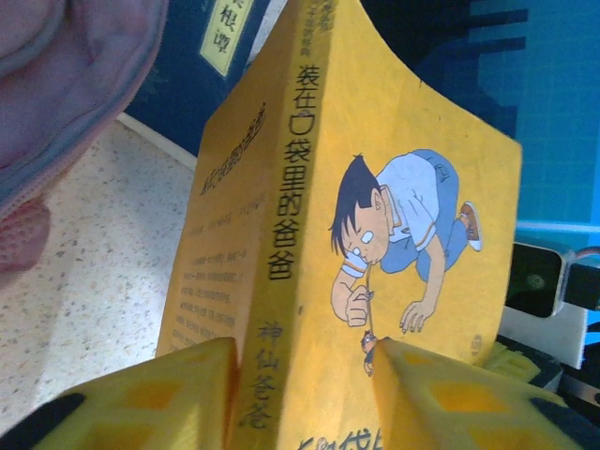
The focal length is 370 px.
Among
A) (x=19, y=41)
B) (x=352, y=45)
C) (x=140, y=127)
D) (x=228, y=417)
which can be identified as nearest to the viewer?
(x=228, y=417)

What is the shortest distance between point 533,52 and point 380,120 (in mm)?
620

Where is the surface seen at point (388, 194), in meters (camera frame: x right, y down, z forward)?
(0.031, -0.010, 0.127)

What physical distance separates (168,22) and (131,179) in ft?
0.358

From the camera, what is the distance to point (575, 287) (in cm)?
19.7

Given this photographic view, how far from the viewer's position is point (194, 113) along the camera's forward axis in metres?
0.270

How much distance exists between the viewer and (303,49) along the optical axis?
10.1 cm

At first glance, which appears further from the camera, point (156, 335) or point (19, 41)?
point (156, 335)

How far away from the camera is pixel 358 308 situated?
116 millimetres

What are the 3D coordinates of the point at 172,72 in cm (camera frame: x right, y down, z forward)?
(-8.8, -10.5, 25.0)

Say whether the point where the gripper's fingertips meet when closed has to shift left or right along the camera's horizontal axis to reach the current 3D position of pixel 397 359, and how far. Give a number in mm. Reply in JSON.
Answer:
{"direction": "right", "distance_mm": 19}

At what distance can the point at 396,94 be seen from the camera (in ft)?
0.421

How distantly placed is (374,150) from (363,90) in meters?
0.019

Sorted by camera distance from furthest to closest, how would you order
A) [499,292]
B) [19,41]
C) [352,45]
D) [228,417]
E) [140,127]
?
[140,127], [499,292], [19,41], [352,45], [228,417]

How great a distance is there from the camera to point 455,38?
617 mm

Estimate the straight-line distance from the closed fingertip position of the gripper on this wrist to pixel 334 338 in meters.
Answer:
0.016

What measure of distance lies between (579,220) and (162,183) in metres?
0.614

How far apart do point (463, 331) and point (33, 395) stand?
0.715 ft

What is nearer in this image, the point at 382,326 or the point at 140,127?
the point at 382,326

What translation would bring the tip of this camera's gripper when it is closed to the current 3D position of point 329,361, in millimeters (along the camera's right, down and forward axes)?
(7, 5, 12)

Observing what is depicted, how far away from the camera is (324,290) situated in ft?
0.336

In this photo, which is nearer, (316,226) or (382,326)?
(316,226)

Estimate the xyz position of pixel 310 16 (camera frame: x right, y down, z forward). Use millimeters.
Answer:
(3, -59, 102)

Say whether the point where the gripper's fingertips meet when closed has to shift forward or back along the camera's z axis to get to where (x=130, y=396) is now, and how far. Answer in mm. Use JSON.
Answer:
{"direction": "back", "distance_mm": 27}

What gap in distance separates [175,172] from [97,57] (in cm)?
14.1

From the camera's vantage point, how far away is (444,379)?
6.9cm

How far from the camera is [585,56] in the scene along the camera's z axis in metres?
0.553
